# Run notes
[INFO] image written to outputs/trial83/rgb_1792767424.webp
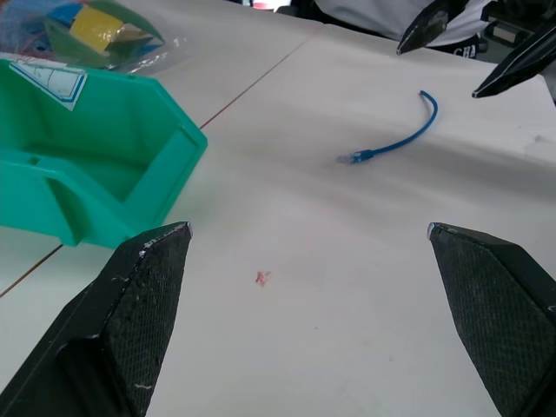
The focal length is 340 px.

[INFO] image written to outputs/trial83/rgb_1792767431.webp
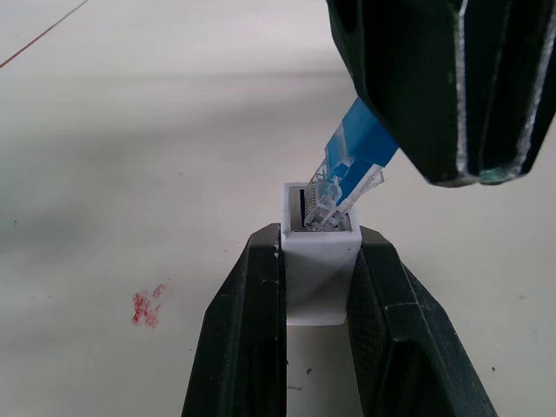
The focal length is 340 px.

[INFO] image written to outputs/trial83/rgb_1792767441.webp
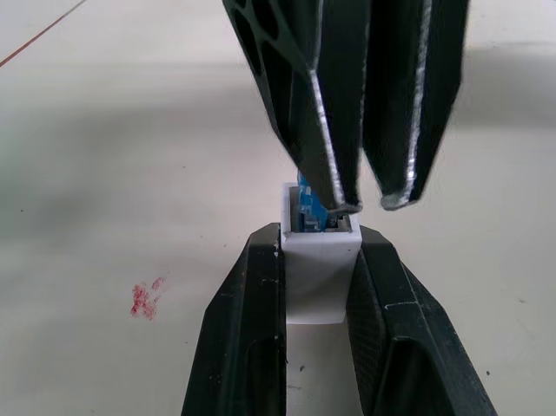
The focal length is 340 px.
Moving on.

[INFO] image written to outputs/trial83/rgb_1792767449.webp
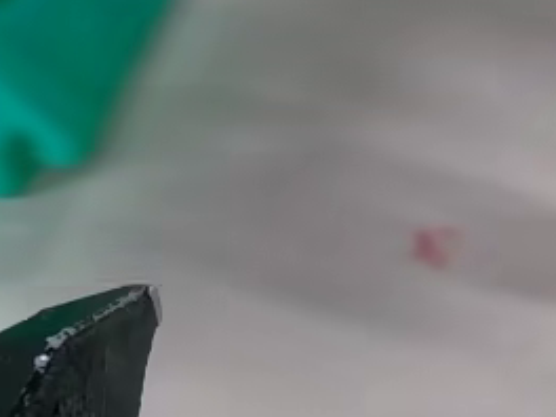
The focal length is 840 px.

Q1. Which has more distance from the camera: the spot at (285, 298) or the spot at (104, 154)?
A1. the spot at (104, 154)

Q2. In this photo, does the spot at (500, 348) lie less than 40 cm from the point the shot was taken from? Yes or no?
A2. yes

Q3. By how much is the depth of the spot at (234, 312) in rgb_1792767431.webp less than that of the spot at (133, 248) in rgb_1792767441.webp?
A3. 5.8 cm

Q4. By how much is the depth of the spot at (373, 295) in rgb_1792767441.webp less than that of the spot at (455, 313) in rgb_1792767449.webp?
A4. 10.0 cm

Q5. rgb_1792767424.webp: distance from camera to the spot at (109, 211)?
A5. 19.1 cm

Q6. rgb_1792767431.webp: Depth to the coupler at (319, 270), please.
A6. 7.8 cm

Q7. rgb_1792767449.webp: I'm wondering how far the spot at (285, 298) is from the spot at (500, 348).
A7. 4.5 cm

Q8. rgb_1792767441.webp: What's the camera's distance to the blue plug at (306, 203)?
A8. 8.2 cm

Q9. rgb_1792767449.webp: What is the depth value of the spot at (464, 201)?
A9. 19.0 cm

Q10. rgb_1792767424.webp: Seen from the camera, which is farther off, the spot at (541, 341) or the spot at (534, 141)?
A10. the spot at (534, 141)

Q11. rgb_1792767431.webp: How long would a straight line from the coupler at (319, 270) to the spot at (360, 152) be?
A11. 3.0 cm

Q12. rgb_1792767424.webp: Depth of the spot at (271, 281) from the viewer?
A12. 23.3 cm

